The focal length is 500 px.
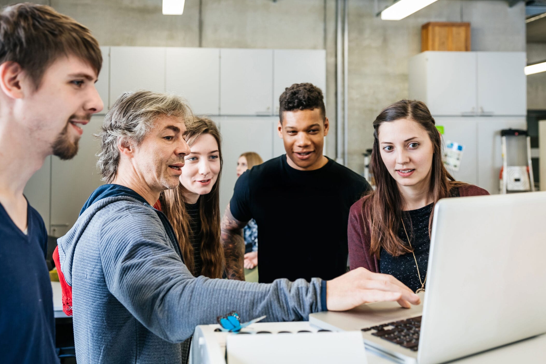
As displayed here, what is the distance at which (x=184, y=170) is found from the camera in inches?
80.8

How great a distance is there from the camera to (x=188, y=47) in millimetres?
4947

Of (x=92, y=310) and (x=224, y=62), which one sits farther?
(x=224, y=62)

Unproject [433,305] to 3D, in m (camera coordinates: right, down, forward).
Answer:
(0.25, 0.19, 0.79)

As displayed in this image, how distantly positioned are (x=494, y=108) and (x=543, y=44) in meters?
4.89

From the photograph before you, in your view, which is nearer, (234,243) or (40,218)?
(40,218)

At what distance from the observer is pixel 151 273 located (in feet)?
3.13

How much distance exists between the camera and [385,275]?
100cm

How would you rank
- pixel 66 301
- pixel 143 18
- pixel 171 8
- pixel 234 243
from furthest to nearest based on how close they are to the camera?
pixel 143 18, pixel 171 8, pixel 234 243, pixel 66 301

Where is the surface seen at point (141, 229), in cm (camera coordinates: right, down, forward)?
(-27, 10, 103)

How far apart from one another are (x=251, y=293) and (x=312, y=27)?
4948mm

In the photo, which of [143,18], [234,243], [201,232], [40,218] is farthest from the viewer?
[143,18]

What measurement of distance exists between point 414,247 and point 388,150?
365 millimetres

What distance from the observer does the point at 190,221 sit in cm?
204

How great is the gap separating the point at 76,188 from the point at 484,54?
4.23 m

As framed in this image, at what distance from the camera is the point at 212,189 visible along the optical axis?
6.96 feet

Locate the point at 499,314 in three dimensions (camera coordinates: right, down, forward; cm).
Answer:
(41, 24, 90)

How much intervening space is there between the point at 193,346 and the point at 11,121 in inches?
19.2

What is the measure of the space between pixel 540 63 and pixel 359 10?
3.76 m

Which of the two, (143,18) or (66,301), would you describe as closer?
(66,301)

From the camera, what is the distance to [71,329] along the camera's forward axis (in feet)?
9.60

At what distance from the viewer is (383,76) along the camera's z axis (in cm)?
560

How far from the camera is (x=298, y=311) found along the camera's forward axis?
0.98 m
